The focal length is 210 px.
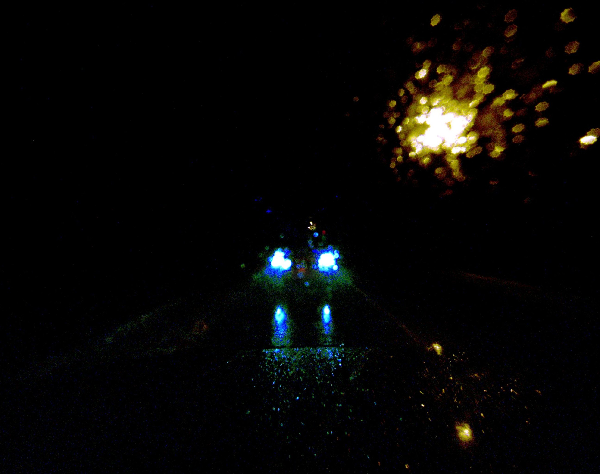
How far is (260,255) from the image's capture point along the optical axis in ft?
60.1

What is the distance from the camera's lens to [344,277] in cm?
853

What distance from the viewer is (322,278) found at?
6.11m

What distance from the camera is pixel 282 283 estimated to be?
6.16m

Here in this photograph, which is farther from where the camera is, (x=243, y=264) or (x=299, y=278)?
(x=243, y=264)

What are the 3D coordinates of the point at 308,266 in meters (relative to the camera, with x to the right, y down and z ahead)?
(0.22, 0.79, 6.09)

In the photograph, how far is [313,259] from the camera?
6.38 meters

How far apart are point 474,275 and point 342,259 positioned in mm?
7981

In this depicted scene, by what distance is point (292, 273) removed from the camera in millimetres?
6119

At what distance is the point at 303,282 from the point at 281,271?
71 cm

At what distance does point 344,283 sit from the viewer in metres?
7.45

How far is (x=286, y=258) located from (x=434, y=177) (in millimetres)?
9838

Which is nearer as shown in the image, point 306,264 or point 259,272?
point 306,264

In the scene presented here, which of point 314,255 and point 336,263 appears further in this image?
point 336,263

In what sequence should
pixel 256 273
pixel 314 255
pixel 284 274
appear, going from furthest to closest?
1. pixel 256 273
2. pixel 314 255
3. pixel 284 274

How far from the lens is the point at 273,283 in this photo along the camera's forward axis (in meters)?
6.54

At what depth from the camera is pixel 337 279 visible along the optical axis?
27.3 ft

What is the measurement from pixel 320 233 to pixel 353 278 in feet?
227

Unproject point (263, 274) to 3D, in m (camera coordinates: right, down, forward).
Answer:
(-1.70, 1.61, 9.54)

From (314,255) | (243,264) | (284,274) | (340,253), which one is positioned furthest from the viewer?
(340,253)

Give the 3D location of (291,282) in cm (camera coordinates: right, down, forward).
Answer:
(-29, 128, 620)

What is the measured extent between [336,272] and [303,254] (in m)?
3.53

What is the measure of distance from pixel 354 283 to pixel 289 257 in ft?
8.61
